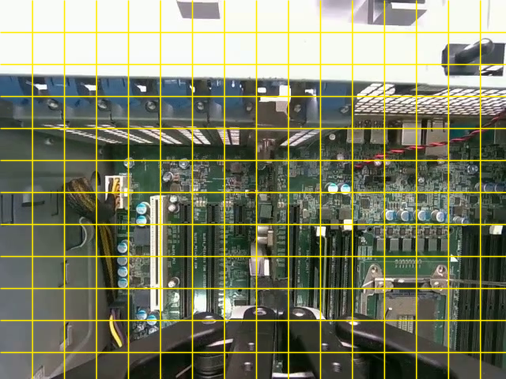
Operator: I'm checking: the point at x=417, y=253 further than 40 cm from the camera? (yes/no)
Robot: No.
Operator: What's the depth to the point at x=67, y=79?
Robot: 11.3 cm.
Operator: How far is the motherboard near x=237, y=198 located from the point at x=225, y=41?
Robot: 15.9 cm.
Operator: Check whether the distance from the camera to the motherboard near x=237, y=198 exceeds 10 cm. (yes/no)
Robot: Yes.
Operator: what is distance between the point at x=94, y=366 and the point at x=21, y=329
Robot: 10.6 cm.
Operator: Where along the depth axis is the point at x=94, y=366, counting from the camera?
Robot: 7.6 cm.
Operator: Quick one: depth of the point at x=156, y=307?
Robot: 22.8 cm.
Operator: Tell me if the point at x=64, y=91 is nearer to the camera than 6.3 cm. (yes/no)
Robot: No.
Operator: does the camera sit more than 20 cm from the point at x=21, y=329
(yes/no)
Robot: No.
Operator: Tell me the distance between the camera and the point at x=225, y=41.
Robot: 8.9 cm.
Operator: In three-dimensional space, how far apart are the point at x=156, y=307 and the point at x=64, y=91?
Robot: 16.5 cm.
